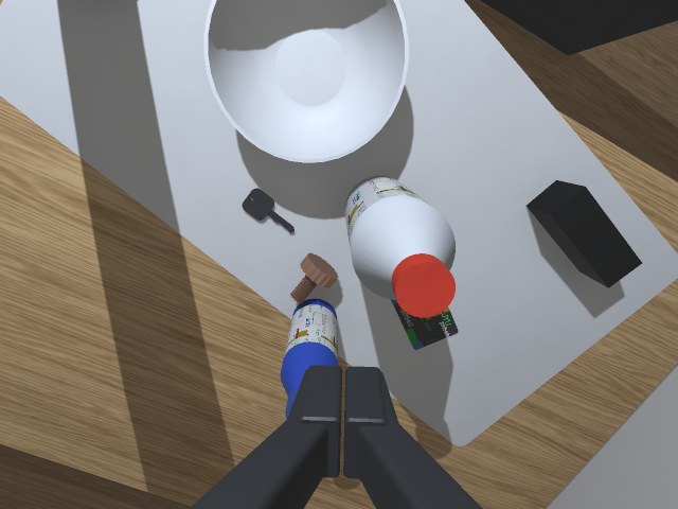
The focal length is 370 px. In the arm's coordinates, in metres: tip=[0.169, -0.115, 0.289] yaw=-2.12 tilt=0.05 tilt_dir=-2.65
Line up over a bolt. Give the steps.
Bolt: at (315, 276)
Spot straight below the gripper: (335, 203)
Offset right in the image: about -0.019 m
Offset up in the image: about -0.062 m
Image right, in the arm's axes = (cos(yaw), sin(yaw)) = (cos(-2.12), sin(-2.12)) = (-0.522, -0.853)
Image up, in the arm's axes = (-sin(yaw), cos(yaw)) = (0.853, -0.522)
Move = offset right * image right + offset up * image up = -0.019 * (-0.522, -0.853) + (-0.062) * (0.853, -0.522) = (-0.043, 0.049) m
Goal = tip + move = (0.169, -0.115) + (-0.043, 0.049) = (0.126, -0.066) m
Distance to move = sqrt((-0.043)^2 + 0.049^2) = 0.065 m
Lined up before moving (within 0.02 m)? 0.065 >= 0.02, so no
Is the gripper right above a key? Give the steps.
Key: at (263, 208)
Spot straight below the gripper: (335, 203)
Offset right in the image: about -0.071 m
Offset up in the image: about -0.005 m
Image right, in the arm's axes = (cos(yaw), sin(yaw)) = (cos(-2.12), sin(-2.12)) = (-0.522, -0.853)
Image up, in the arm's axes = (-sin(yaw), cos(yaw)) = (0.853, -0.522)
Move = offset right * image right + offset up * image up = -0.071 * (-0.522, -0.853) + (-0.005) * (0.853, -0.522) = (0.033, 0.063) m
Goal = tip + move = (0.169, -0.115) + (0.033, 0.063) = (0.202, -0.052) m
Distance to move = sqrt(0.033^2 + 0.063^2) = 0.071 m
Lined up (within 0.02 m)? 0.071 >= 0.02, so no
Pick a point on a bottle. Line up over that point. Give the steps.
Bottle: at (400, 241)
Spot straight below the gripper: (335, 203)
Offset right in the image: about 0.035 m
Offset up in the image: about 0.010 m (as if seen from straight overhead; perspective puts the point's pixel below the landing spot)
Image right, in the arm's axes = (cos(yaw), sin(yaw)) = (cos(-2.12), sin(-2.12)) = (-0.522, -0.853)
Image up, in the arm's axes = (-sin(yaw), cos(yaw)) = (0.853, -0.522)
Move = offset right * image right + offset up * image up = 0.035 * (-0.522, -0.853) + 0.010 * (0.853, -0.522) = (-0.010, -0.035) m
Goal = tip + move = (0.169, -0.115) + (-0.010, -0.035) = (0.159, -0.150) m
Distance to move = sqrt((-0.010)^2 + (-0.035)^2) = 0.036 m
Lined up before moving (within 0.02 m)? 0.036 >= 0.02, so no
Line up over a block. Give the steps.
Block: at (584, 232)
Spot straight below the gripper: (335, 203)
Offset right in the image: about 0.225 m
Offset up in the image: about -0.016 m
Image right, in the arm's axes = (cos(yaw), sin(yaw)) = (cos(-2.12), sin(-2.12)) = (-0.522, -0.853)
Image up, in the arm's axes = (-sin(yaw), cos(yaw)) = (0.853, -0.522)
Move = offset right * image right + offset up * image up = 0.225 * (-0.522, -0.853) + (-0.016) * (0.853, -0.522) = (-0.131, -0.184) m
Goal = tip + move = (0.169, -0.115) + (-0.131, -0.184) = (0.038, -0.299) m
Distance to move = sqrt((-0.131)^2 + (-0.184)^2) = 0.226 m
Lined up before moving (within 0.02 m)? 0.226 >= 0.02, so no
